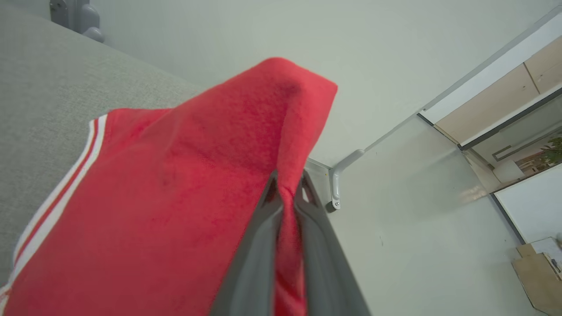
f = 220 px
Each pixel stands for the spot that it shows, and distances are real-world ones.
Prompt: how far away is the spot at (x=501, y=291) from the spot at (x=426, y=211)
Reply in plain English.
Response: Measured in 3D, the distance from the spot at (x=426, y=211) to the spot at (x=501, y=291) is 0.75 meters.

Prompt: How far does the camera sit from the spot at (x=488, y=160)? Reply in plain English.
Response: In this image, the depth of the spot at (x=488, y=160) is roughly 3.50 meters.

Prompt: Depth reading at the spot at (x=501, y=291)? Reply in plain English.
Response: The spot at (x=501, y=291) lies at roughly 1.40 meters from the camera.

Prompt: I'd like the distance from the camera to the spot at (x=344, y=89). Reply in plain English.
Response: The camera depth at the spot at (x=344, y=89) is 0.67 meters.

Prompt: distance from camera to the spot at (x=235, y=62)? Reply in plain English.
Response: The estimated depth of the spot at (x=235, y=62) from the camera is 0.61 meters.

Prompt: Say how far the spot at (x=454, y=109) is from the spot at (x=367, y=39). Reply in plain English.
Response: Going straight from the spot at (x=454, y=109) to the spot at (x=367, y=39) covers 3.24 meters.

